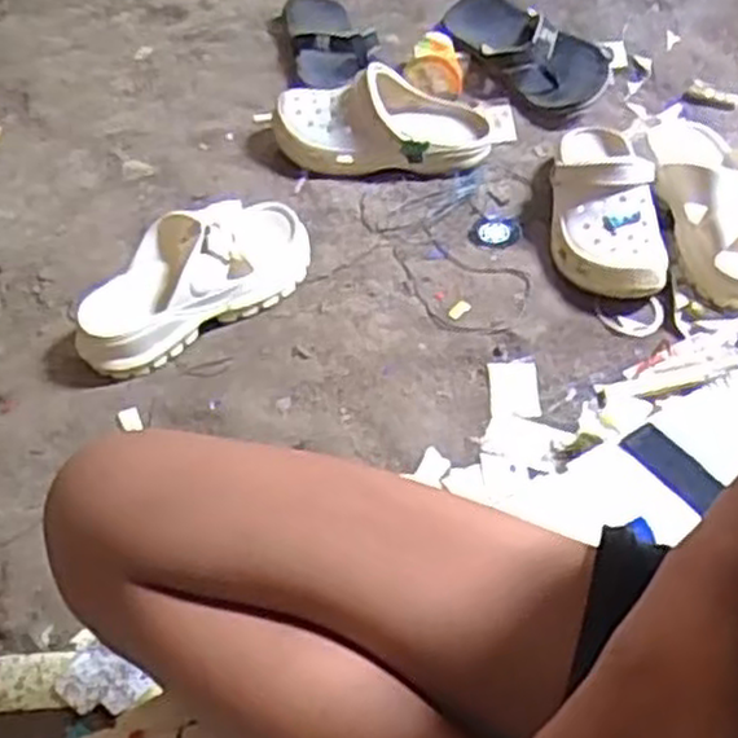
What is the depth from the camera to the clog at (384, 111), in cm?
103.9
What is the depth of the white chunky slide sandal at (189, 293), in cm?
90.0
